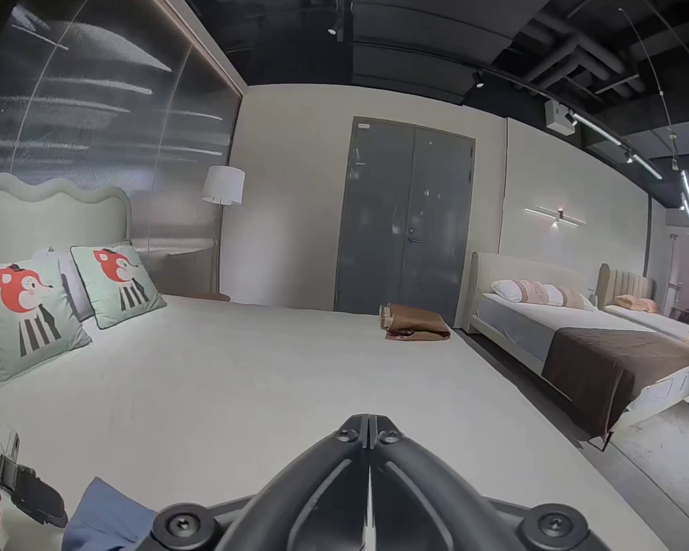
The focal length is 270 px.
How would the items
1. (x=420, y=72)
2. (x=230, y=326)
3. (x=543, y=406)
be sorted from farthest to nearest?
(x=420, y=72)
(x=543, y=406)
(x=230, y=326)

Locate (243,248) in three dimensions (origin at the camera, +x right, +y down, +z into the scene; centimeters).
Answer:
(-115.0, -31.6, 289.3)

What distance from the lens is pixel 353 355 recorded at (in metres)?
0.826

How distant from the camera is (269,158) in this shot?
9.159ft

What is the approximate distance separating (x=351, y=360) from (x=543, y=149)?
147.80 inches

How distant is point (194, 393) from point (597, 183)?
4.934 metres

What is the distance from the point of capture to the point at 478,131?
8.745 feet

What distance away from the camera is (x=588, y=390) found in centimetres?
94.0

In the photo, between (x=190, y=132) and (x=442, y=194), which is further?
(x=442, y=194)

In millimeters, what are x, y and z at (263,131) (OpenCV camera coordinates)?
(-973, -1674, 2760)

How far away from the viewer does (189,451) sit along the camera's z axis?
0.337m

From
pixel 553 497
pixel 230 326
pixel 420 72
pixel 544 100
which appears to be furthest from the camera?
pixel 544 100

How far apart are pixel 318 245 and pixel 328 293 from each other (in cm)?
54.1

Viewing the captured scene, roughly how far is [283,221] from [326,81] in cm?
177.5

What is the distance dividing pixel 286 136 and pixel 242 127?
1.911 feet

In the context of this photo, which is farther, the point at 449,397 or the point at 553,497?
the point at 449,397

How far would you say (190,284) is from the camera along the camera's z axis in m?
2.337

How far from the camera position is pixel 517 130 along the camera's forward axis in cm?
261.8

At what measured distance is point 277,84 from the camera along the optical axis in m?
2.686

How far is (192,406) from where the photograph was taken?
0.463m

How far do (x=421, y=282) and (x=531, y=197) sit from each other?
1843 mm

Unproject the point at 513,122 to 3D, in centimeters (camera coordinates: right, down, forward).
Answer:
(208.4, -206.0, 260.5)

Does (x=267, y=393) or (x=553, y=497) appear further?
(x=267, y=393)
